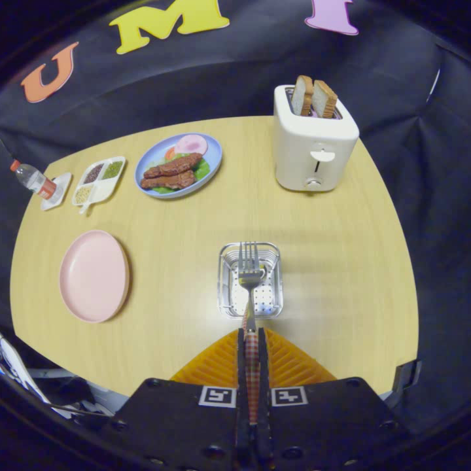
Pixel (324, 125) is 17cm above the table.
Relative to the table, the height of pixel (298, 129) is 17cm.
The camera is 34cm above the table.
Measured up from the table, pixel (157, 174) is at 4cm.
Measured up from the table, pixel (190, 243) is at 0cm.
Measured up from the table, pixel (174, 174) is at 4cm.
